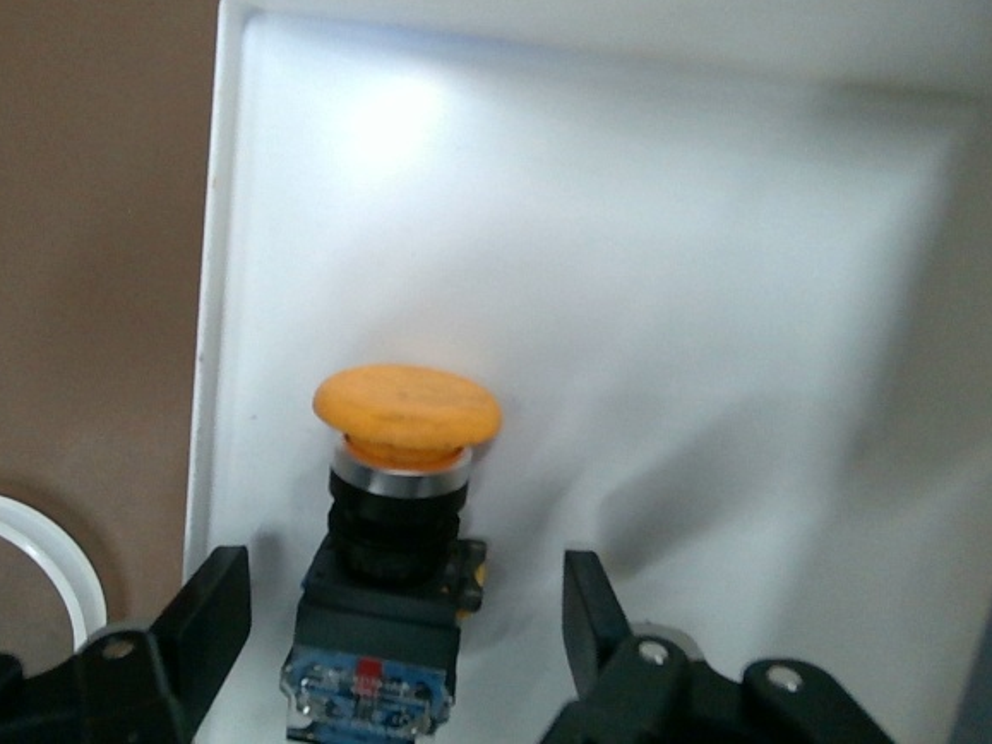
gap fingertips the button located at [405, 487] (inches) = 1.4
